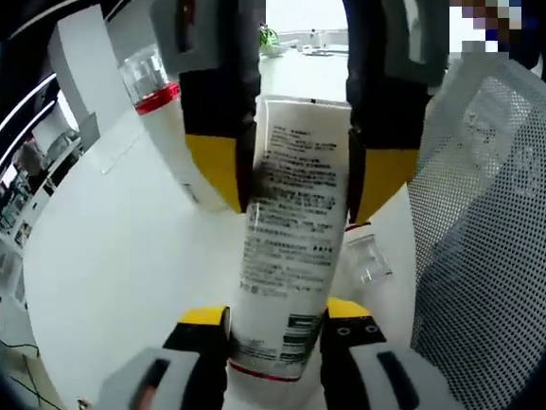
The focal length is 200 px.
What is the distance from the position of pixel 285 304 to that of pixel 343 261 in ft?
0.27

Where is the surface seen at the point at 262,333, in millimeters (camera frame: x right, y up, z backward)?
(-5, -59, -78)

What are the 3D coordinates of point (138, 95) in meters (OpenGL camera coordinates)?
(-0.098, 0.082, -0.106)

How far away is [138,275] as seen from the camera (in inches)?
6.47

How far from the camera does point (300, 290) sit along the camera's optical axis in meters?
0.08

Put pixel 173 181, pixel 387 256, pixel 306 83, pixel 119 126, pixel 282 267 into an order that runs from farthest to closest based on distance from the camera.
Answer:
pixel 119 126 → pixel 306 83 → pixel 173 181 → pixel 387 256 → pixel 282 267

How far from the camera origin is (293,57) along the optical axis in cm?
82.2

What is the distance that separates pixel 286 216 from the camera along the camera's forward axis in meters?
0.08

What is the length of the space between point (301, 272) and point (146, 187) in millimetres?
281

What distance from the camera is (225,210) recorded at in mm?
199

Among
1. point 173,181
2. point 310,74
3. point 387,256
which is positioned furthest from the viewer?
point 310,74

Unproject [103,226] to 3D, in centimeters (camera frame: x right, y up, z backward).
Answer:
(-26.3, -3.1, -22.6)

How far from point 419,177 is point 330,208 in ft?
0.59

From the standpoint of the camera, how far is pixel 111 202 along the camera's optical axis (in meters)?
0.26

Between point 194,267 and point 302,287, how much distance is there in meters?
0.12

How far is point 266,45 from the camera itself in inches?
33.75

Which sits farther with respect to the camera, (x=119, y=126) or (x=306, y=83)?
(x=119, y=126)

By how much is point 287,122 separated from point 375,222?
0.12m

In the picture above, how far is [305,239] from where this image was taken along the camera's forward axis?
0.267ft

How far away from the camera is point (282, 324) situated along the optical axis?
7.7 centimetres

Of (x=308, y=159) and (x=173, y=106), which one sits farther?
(x=173, y=106)

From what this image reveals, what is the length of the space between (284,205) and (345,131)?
0.05 m
